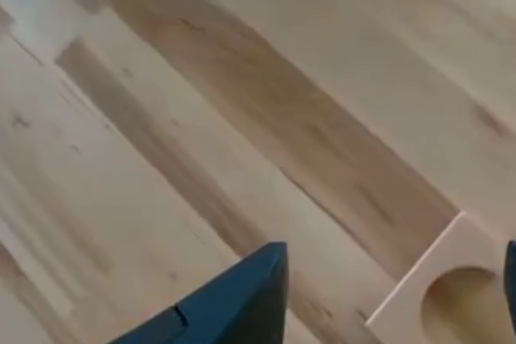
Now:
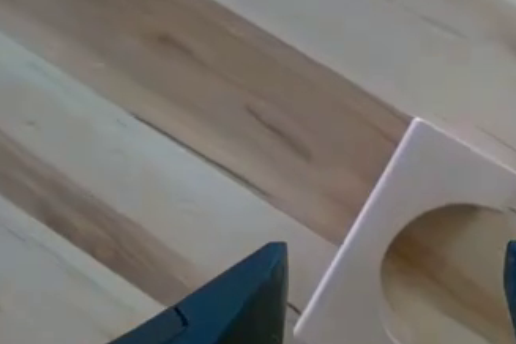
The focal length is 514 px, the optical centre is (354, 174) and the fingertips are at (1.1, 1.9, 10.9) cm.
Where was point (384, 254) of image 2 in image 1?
[426, 290]
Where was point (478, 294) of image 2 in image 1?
[483, 333]
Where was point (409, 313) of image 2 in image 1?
[437, 333]
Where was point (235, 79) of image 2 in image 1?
[354, 165]
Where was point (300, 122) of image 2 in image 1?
[390, 200]
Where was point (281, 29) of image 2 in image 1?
[389, 139]
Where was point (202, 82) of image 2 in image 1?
[333, 162]
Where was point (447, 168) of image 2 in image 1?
[475, 244]
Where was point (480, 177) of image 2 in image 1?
[496, 254]
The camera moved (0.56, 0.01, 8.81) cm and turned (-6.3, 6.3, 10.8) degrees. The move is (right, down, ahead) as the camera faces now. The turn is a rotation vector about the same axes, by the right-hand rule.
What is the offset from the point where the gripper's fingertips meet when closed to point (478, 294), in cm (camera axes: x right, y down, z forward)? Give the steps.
In image 1: (483, 333)
Lens distortion: small
Corrected for the turn = (483, 333) rotated by (6.3, -6.3, -10.8) degrees = (443, 250)
Shift in y = 250 - 294 = -44 px
Pixels from centre = 250 - 174 = 76 px
Depth = (focal length * move down - pixels from centre * move ahead) / shift = (514 * 0.01 - 76 * 8.81) / (-44) = (5.14 - 669.56) / (-44) = -664.42 / (-44) = 15.1 cm
Right of the camera = (x - centre x) * depth / focal length = (478 - 354) * 15.1 / 514 = 3.6 cm
Down from the camera = (y - centre y) * depth / focal length = (294 - 174) * 15.1 / 514 = 3.5 cm
From the fingertips = (right, down, depth) - fingertips = (3.6, 3.5, 15.1) - (1.1, 1.9, 10.9) = (2.5, 1.6, 4.2) cm
Between the fingers? no
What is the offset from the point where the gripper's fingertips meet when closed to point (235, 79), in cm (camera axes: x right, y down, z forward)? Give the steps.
In image 1: (354, 165)
Lens distortion: small
Corrected for the turn = (354, 165) rotated by (6.3, -6.3, -10.8) degrees = (290, 114)
Shift in x = 290 - 235 = 55 px
Pixels from centre = 290 - 354 = -64 px
Depth = (focal length * move right - pixels from centre * move ahead) / shift = (514 * 0.56 - (-64) * 8.81) / 55 = (287.84 - (-563.84)) / 55 = 851.68 / 55 = 15.5 cm
Right of the camera = (x - centre x) * depth / focal length = (235 - 354) * 15.5 / 514 = -3.6 cm
Down from the camera = (y - centre y) * depth / focal length = (79 - 174) * 15.5 / 514 = -2.9 cm
From the fingertips = (right, down, depth) - fingertips = (-3.6, -2.9, 15.5) - (1.1, 1.9, 10.9) = (-4.7, -4.8, 4.6) cm
Between the fingers? no
